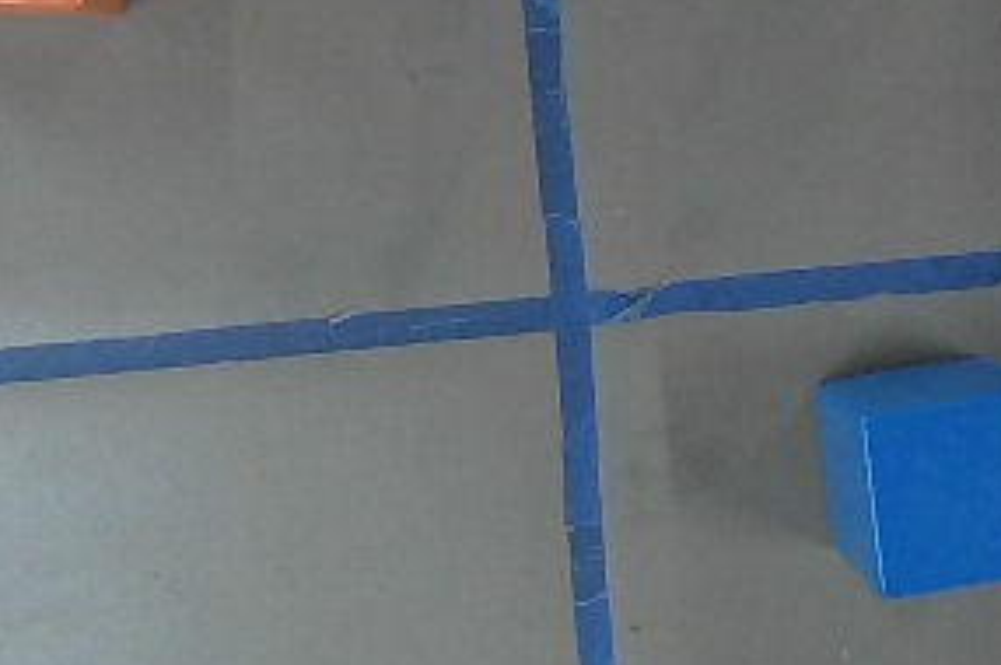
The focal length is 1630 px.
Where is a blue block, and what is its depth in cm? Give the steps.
Position in the image: (943, 474)
Edges: (925, 364), (962, 585)
Apparent size = √((962 − 925)² + (585 − 364)²) = 224 px
Real size ≈ 6.2 cm
Distance = focal length × real size / apparent size = 1630 × 6.2 / 224 = 45.1 cm
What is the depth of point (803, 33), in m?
0.439
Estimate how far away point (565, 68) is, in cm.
44.0
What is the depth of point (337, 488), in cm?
46.2
